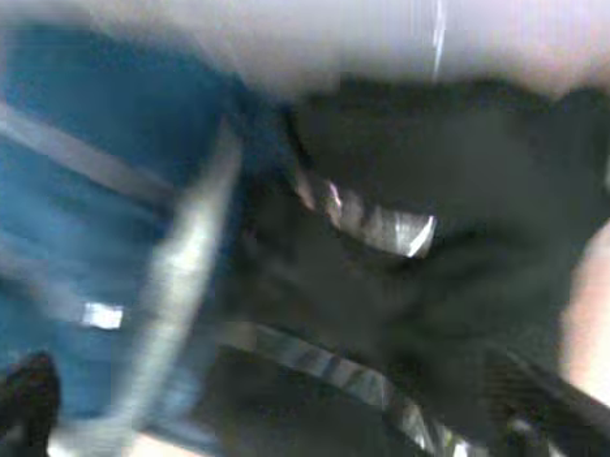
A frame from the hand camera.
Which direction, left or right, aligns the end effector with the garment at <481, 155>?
Right
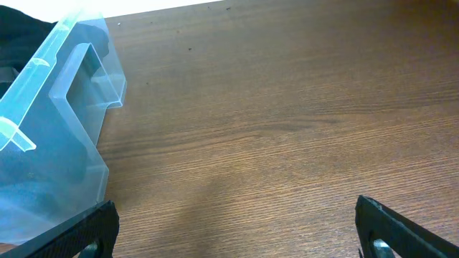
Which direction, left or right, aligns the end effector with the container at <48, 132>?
Left
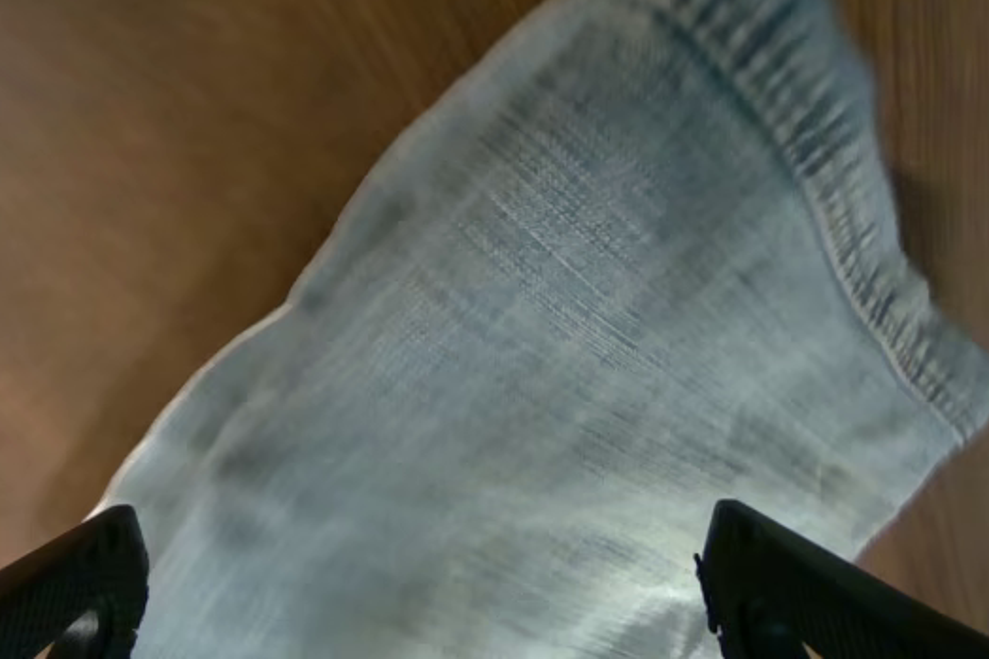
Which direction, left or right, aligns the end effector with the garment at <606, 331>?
Right
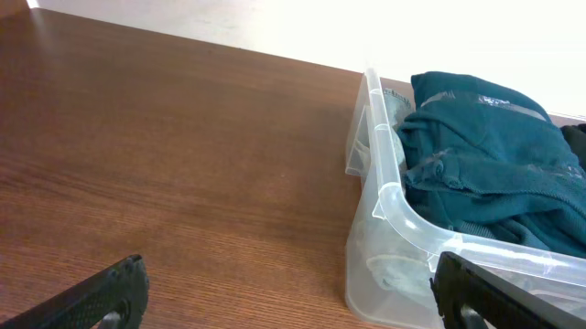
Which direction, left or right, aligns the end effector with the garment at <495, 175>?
Right
